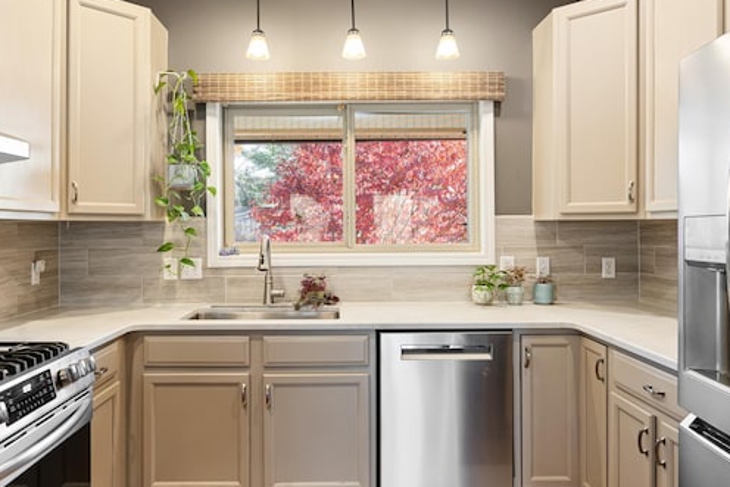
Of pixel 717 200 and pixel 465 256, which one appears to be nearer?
pixel 717 200

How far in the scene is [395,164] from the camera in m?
3.28

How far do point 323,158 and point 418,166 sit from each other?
20.8 inches

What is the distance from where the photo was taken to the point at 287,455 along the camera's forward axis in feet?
8.28

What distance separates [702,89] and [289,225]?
2.23 meters

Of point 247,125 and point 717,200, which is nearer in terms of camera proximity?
point 717,200

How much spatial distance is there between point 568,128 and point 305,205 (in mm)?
1395

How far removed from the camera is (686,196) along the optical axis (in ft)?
4.72

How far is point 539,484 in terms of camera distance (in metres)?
2.57

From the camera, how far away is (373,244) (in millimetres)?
3267

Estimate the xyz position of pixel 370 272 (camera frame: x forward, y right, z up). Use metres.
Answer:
(3.16, 0.03, -0.16)

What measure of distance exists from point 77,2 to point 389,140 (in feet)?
5.34

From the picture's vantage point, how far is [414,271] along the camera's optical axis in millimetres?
3167

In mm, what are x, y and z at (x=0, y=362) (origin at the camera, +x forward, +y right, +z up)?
(1625, -1025, -335)

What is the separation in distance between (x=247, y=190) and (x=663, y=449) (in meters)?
2.30

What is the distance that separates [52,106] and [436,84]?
1.81m

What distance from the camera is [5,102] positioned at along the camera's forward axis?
6.81ft

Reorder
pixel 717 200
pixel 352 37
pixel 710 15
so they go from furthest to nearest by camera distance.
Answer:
pixel 352 37 > pixel 710 15 > pixel 717 200

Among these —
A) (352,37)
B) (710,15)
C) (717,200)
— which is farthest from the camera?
(352,37)

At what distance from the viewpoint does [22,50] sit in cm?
221

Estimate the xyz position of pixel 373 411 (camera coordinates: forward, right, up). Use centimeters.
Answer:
(254, 3, -72)

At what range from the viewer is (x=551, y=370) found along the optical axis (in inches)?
101

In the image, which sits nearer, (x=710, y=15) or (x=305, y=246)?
(x=710, y=15)
